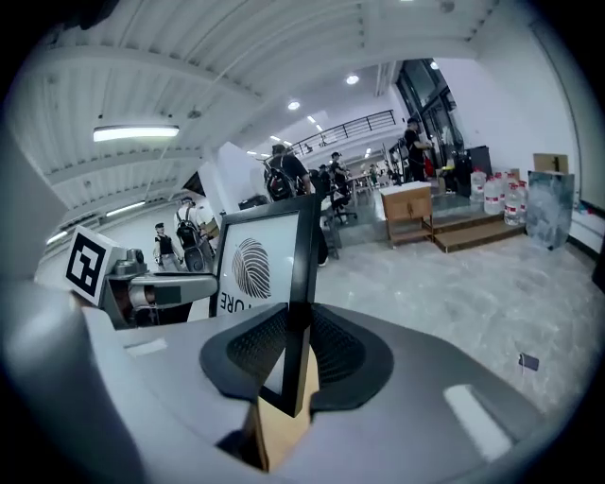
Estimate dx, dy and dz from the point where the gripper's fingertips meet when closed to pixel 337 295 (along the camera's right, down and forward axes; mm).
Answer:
(352, 539, 1277)

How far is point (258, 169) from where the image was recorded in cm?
380.2

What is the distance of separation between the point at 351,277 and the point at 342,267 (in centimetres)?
26.9

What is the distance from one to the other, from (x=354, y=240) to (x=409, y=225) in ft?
2.872

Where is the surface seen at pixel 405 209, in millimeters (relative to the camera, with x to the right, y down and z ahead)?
(1234, -345, 1503)

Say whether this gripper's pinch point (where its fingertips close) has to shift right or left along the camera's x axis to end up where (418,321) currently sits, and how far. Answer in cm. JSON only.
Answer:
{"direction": "right", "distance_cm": 83.6}

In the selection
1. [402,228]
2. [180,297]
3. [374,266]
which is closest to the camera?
[180,297]

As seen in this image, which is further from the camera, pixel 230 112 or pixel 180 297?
pixel 230 112

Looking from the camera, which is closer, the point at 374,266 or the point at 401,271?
the point at 401,271

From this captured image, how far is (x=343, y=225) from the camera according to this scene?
2417mm

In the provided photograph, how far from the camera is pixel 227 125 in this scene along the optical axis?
2097mm

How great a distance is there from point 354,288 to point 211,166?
341.6 centimetres

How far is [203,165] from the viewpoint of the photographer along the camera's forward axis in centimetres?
290.4

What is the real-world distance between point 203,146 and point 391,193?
3626mm

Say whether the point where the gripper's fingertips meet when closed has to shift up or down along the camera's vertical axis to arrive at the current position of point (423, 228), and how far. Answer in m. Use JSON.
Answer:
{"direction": "up", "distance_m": 0.187}

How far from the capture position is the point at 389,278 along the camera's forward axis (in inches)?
51.41

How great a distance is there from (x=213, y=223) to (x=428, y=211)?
461.1 centimetres

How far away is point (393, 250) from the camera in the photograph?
1701 millimetres

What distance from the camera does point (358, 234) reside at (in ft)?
7.232

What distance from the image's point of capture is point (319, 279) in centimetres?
174.1

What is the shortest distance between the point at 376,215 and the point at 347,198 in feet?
1.982

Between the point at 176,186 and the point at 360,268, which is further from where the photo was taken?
the point at 176,186

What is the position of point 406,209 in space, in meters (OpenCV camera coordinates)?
(1.242, -0.344, 1.495)

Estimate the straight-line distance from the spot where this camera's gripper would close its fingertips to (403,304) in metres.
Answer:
1.295

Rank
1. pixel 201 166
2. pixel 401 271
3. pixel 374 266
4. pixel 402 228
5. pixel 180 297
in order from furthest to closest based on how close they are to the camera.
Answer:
pixel 201 166 → pixel 402 228 → pixel 374 266 → pixel 401 271 → pixel 180 297

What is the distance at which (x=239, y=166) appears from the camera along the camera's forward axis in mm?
3527

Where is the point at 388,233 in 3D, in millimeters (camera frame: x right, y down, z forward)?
(1287, -72, 1959)
